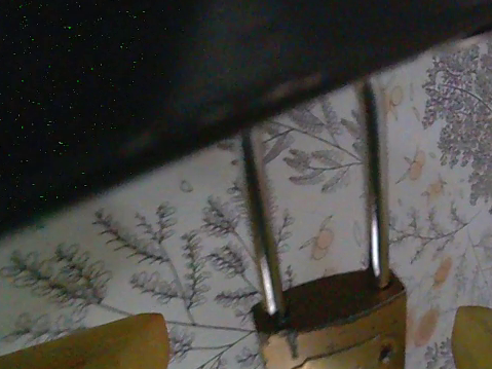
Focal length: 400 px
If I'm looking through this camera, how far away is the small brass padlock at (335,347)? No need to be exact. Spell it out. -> eight centimetres
